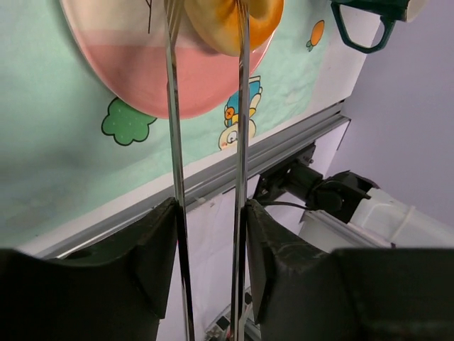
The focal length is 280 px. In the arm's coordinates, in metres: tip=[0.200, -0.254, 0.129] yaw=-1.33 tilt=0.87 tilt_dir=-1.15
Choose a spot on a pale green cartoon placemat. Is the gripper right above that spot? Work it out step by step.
Pale green cartoon placemat: at (78, 149)
Going straight down, the gripper lands at: (99, 128)
Offset right in the image ≈ -0.019 m
Offset up in the image ≈ -0.009 m
Image right, in the arm's axes = (cos(yaw), sin(yaw)) = (cos(-1.33), sin(-1.33)) = (0.238, -0.971)
Image up, in the arm's axes = (-sin(yaw), cos(yaw)) = (0.971, 0.238)
Move = offset right × image right + offset up × image up = -0.019 × (0.238, -0.971) + (-0.009) × (0.971, 0.238) = (-0.013, 0.016) m
Target = tip + move = (0.200, -0.254) + (-0.013, 0.016) = (0.187, -0.238) m
Length of the move = √((-0.013)² + 0.016²) = 0.021 m
Lined up (within 0.02 m)? 0.021 ≥ 0.02, so no
